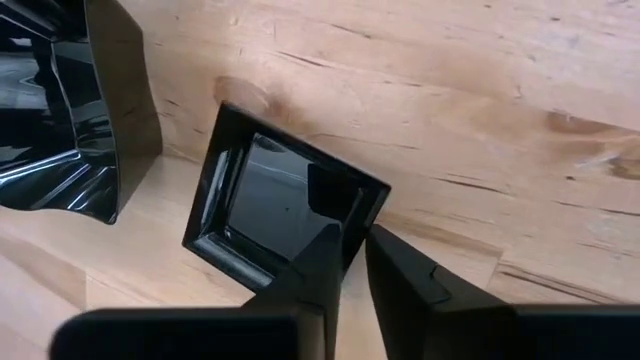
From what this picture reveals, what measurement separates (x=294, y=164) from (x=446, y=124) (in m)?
0.053

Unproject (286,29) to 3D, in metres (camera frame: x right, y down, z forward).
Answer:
(-0.014, -0.052, 0.111)

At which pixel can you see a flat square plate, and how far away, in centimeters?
(261, 205), 12.5 centimeters

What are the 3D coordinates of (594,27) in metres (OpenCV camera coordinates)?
(0.069, -0.040, 0.083)

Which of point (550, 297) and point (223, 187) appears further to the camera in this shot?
point (223, 187)

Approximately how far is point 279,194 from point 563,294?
3.90 inches

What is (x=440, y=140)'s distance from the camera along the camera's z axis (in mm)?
103

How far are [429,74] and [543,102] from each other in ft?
0.106

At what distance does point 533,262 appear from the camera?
10.2 centimetres

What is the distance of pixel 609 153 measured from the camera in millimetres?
88

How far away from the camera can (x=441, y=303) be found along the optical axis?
0.190 ft

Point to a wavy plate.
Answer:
[70,109]

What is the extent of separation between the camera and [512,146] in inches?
3.78

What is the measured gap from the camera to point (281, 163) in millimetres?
118

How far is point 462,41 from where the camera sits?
94 millimetres

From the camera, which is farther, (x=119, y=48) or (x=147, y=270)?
(x=147, y=270)

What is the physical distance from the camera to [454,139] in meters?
0.101

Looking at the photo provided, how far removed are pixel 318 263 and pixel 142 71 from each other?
110 mm

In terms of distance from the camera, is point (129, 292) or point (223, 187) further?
point (129, 292)
